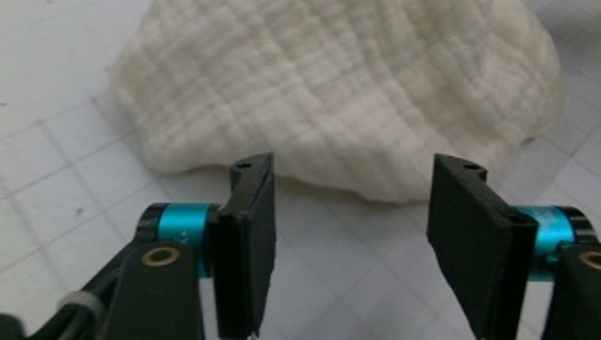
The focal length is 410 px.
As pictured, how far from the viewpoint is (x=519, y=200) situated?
0.517 ft

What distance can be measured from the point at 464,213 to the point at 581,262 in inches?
0.86

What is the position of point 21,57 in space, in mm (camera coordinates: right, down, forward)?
(-115, -47, 170)

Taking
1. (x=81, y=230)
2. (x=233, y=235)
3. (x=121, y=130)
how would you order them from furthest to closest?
(x=121, y=130) > (x=81, y=230) > (x=233, y=235)

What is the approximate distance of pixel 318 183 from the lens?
0.138m

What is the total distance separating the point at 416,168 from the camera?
0.137 m

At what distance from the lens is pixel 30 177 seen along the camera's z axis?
0.138 metres

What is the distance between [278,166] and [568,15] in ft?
0.747

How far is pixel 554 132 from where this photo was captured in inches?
7.20

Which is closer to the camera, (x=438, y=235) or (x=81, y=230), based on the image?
(x=438, y=235)

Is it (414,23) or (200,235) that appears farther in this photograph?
(414,23)

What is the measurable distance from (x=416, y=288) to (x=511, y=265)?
67mm

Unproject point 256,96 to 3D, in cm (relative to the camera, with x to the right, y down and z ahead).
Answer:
(-1.4, -2.4, 13.2)

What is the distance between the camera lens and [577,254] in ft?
0.220

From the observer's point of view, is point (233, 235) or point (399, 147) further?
point (399, 147)

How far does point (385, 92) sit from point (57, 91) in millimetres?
127

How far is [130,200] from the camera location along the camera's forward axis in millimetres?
138

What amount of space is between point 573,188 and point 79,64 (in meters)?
0.212

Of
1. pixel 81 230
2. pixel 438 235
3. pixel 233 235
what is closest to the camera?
pixel 233 235

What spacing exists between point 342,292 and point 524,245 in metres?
0.070

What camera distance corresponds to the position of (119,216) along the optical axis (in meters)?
0.134

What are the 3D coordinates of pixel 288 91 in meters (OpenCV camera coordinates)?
(-0.004, -0.026, 0.132)

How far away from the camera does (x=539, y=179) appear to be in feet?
0.542
